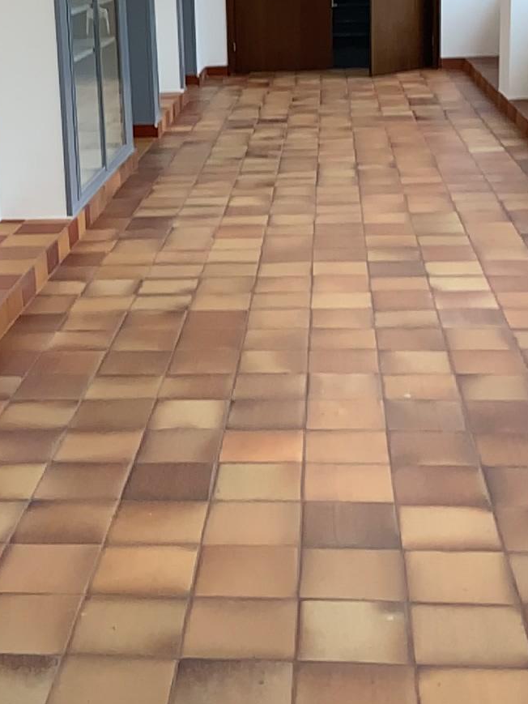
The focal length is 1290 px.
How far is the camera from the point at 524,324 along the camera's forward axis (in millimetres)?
4867

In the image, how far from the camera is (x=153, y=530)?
11.1 ft

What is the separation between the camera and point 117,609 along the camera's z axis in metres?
3.01

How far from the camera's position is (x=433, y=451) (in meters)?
3.83

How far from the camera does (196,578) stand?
3.14 meters

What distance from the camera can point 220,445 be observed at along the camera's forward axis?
3.90 m

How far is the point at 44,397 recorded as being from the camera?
170 inches

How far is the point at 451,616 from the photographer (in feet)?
9.72

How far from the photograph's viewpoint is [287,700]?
267 cm
